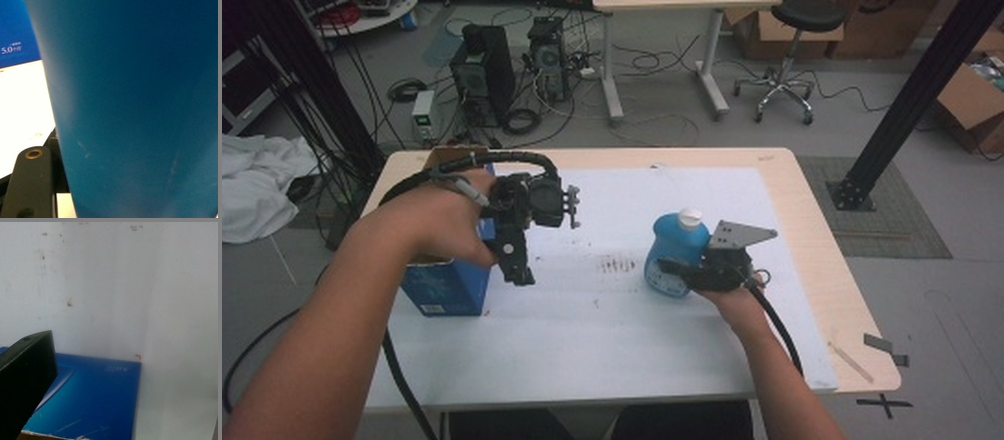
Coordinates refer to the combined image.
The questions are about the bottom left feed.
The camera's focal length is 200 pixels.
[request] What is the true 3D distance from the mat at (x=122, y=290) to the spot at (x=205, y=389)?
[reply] 8.4 inches
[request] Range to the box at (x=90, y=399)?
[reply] 9.3 inches
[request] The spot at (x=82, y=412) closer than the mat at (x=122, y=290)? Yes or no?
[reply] yes
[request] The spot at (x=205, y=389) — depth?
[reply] 12.3 inches
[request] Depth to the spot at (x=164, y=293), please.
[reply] 10.9 inches
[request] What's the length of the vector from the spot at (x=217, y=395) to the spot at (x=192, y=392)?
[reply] 1.7 inches
